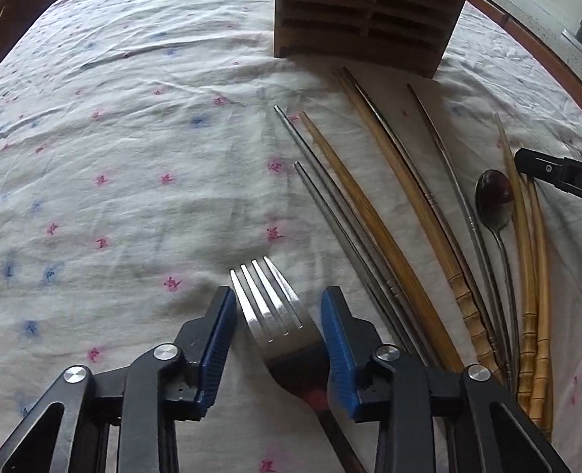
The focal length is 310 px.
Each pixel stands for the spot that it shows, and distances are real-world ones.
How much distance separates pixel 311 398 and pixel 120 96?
217mm

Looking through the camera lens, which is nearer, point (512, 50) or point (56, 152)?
point (56, 152)

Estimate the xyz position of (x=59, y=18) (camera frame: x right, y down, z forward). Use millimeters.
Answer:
(-324, -302, 265)

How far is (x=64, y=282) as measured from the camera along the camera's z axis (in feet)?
0.39

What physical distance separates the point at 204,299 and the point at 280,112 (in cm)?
12.0

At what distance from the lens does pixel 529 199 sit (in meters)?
0.17

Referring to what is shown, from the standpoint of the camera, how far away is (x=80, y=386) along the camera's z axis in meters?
0.06

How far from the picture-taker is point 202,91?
7.32 inches

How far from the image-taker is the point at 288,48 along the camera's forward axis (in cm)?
21.2

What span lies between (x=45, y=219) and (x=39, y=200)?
0.056 ft

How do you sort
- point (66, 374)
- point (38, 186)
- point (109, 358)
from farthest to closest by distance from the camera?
1. point (38, 186)
2. point (109, 358)
3. point (66, 374)

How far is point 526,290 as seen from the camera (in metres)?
0.14

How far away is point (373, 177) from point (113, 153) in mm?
150

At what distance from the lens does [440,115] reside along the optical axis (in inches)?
7.94

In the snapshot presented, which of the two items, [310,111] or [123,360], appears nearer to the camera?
[123,360]

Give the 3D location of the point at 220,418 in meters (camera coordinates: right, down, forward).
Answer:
(-0.026, 0.071, 0.104)

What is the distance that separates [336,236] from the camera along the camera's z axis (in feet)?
0.48
